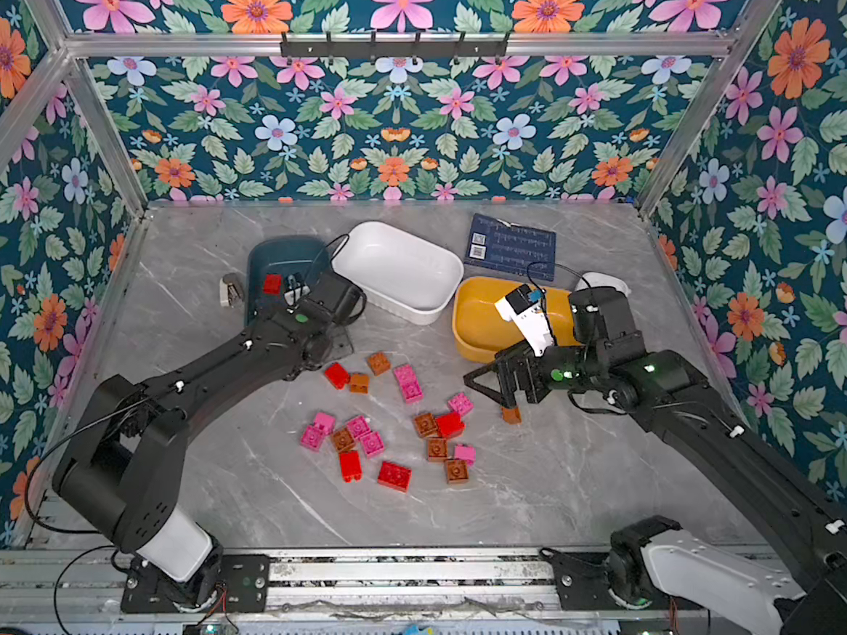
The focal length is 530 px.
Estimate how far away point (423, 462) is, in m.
0.863
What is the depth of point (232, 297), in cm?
104.3
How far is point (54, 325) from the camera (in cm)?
95.6
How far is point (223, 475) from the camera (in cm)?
85.2
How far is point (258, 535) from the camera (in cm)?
79.8
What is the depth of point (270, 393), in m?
0.940
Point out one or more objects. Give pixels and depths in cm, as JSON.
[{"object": "orange lego brick", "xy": [380, 364], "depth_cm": 95.6}, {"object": "pink lego brick cluster", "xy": [372, 441], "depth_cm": 86.6}, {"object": "red lego brick upright", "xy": [351, 468], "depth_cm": 84.7}, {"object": "pink double lego brick", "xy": [412, 389], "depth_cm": 93.1}, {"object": "red lego brick", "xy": [450, 424], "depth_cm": 88.1}, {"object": "orange brown lego brick", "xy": [426, 424], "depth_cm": 89.1}]
